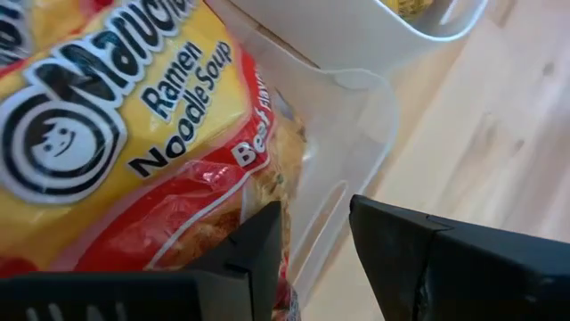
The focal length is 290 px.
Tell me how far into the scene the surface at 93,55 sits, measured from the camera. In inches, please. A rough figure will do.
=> About 3 in
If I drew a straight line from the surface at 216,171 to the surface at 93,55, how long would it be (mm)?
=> About 42 mm
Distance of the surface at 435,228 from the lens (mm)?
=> About 63 mm
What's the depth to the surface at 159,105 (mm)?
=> About 78 mm
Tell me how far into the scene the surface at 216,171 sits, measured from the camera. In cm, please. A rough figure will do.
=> About 9 cm
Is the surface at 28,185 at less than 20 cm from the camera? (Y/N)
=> Y
